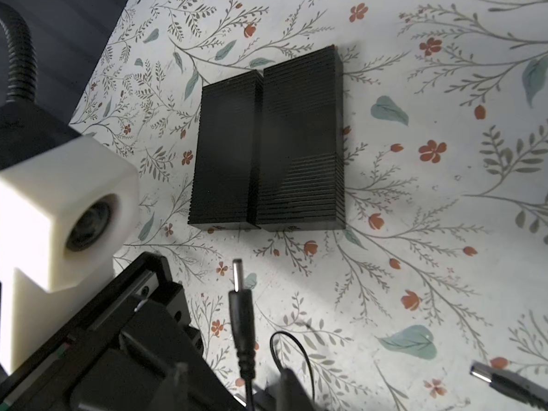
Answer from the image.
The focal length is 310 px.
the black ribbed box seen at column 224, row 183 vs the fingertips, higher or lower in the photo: higher
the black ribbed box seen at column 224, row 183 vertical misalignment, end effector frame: 0.024 m down
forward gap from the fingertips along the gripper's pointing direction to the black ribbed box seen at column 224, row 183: 0.203 m
